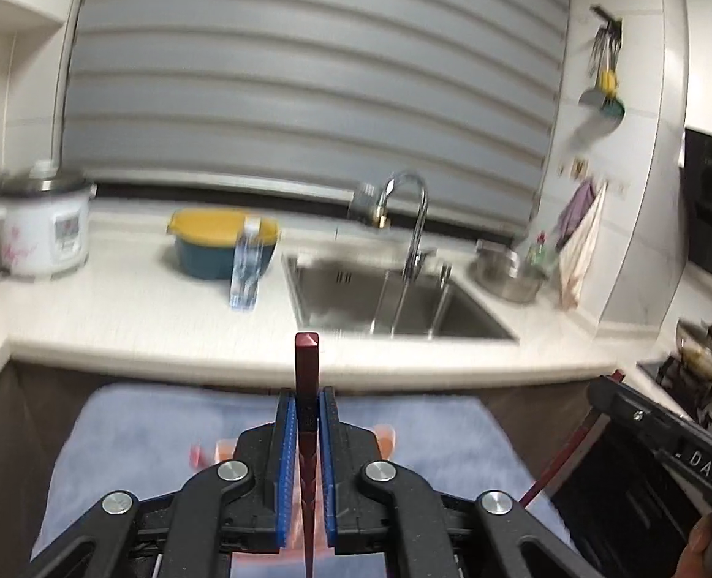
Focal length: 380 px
Operator: What depth does the camera see the blue towel at (159,441) at in mm? No need to be exact.
Robot: about 452 mm
Operator: Check whether the distance from the camera to the point at (408,362) is below 1000 mm.
Robot: yes
Operator: is the point at (435,321) closer than 2000 mm to the camera
Robot: yes
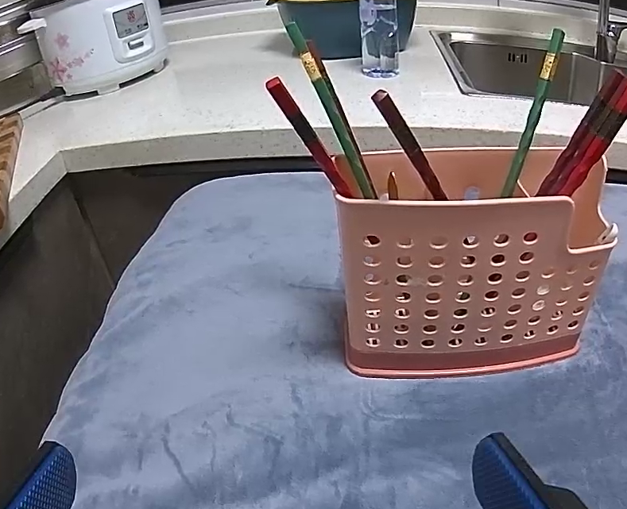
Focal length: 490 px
Operator: What depth does the camera see the steel sink at (571,76) at in mm? No need to be exact.
Robot: about 928 mm
Operator: Check whether the distance from the camera to the point at (239,357) is below 200 mm.
Robot: no
Operator: is the pink perforated caddy at (472,291) closer than 700 mm to the camera
Robot: yes
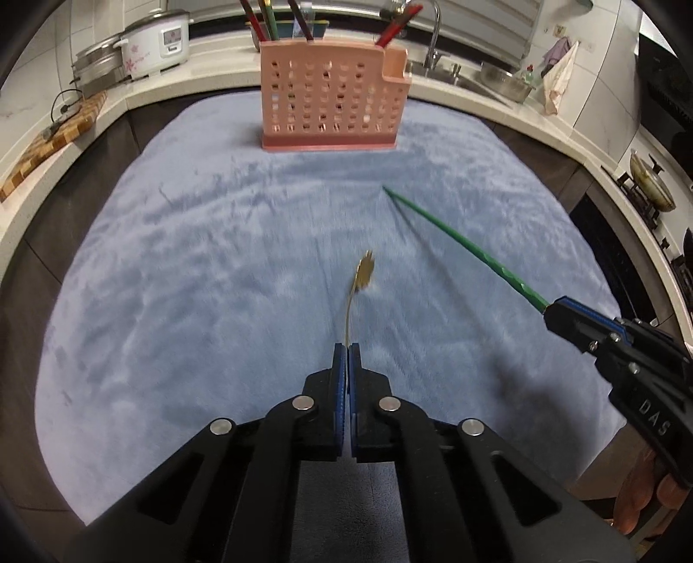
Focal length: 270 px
Operator: What depth does the camera see the point at (328,76) at in mm? No need to be exact.
Robot: about 235 mm
Operator: Check whether the distance from the camera to the blue cloth at (195,282) is below 300 mm.
Robot: yes
Operator: is the holder at (331,103) closer than 650 mm to the camera
Robot: yes
